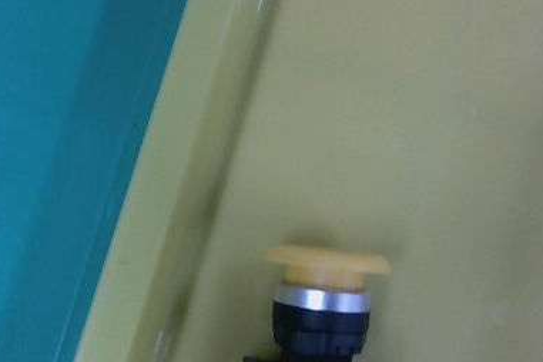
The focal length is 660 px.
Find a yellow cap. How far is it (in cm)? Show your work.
Pixel: (311, 267)
Edge pixels: (324, 288), (328, 248)
Span in pixels = √((328 − 324)² + (288 − 248)²) = 40 px
Actual span ≈ 1.2 cm
Distance from the camera = focal length × actual span / span in pixels = 660 × 1.2 / 40 = 19.8 cm
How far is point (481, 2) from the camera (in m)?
0.23
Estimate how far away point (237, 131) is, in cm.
21.8
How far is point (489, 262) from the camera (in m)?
0.23
